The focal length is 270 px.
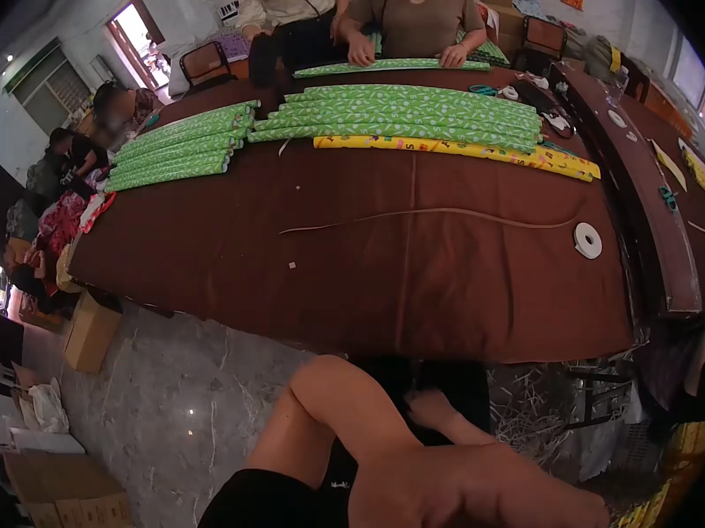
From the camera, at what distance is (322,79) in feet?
2.554

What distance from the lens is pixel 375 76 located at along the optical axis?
789mm

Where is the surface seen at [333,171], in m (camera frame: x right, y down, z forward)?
(-0.039, -0.204, 0.571)

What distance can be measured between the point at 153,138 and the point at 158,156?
0.115 m

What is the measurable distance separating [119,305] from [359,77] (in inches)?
77.57

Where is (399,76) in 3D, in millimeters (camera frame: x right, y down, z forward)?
(176, -660, 778)

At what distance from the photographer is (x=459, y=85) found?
73.6cm

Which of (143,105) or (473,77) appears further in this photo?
(143,105)

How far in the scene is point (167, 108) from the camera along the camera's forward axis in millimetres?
1273

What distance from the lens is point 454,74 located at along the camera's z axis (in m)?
0.731

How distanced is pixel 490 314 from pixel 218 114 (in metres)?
0.854

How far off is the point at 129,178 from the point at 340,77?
856 mm

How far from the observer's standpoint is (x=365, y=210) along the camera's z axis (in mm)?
515

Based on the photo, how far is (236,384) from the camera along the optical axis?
116.2 cm

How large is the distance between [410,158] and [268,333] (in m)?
0.484

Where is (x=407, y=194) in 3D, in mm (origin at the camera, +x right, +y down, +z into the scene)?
(109, -136, 515)

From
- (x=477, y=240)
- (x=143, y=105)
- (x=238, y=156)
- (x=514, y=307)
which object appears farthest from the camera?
(x=143, y=105)

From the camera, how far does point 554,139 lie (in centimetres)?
53.8

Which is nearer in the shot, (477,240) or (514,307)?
(514,307)

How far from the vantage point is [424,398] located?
48.1 cm

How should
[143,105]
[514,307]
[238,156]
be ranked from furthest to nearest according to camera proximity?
[143,105]
[238,156]
[514,307]

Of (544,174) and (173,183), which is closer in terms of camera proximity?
(544,174)

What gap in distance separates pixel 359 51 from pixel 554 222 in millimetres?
746
